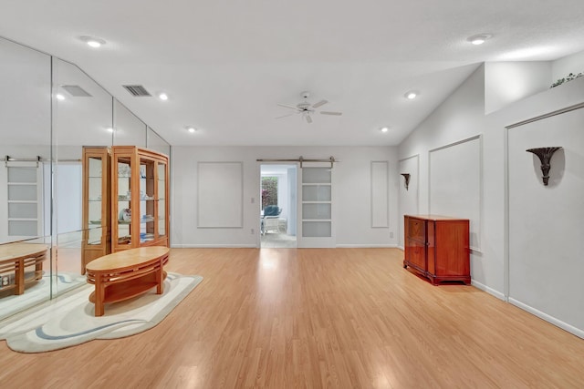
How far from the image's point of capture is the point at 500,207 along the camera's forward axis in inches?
124

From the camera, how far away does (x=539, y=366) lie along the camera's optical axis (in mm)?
1890

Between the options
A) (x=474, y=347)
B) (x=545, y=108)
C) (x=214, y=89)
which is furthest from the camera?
(x=214, y=89)

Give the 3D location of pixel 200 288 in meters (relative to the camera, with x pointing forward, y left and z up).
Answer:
(3.48, 1.23, -1.26)

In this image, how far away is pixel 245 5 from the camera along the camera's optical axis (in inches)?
82.4

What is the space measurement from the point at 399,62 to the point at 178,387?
13.1ft

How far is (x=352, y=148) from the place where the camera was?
623 centimetres

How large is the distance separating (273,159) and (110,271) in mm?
4110

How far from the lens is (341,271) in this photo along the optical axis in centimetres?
428

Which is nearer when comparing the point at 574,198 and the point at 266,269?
the point at 574,198

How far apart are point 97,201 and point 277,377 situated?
12.4 feet

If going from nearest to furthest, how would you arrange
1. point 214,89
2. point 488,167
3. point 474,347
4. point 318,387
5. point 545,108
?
point 318,387 < point 474,347 < point 545,108 < point 488,167 < point 214,89

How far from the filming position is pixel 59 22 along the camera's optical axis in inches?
91.4

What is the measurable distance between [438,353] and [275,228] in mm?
6649

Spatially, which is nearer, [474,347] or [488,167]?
[474,347]

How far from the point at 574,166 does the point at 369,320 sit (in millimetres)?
2362

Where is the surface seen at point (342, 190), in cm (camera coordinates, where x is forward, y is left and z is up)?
(623, -121, 9)

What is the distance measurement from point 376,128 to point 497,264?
3.18 meters

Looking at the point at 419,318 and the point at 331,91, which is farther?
the point at 331,91

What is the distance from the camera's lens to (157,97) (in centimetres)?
415

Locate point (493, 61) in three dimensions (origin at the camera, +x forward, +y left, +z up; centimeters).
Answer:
(329, -254, 168)

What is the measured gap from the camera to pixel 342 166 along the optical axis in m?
6.23

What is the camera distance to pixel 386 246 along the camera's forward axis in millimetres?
6195
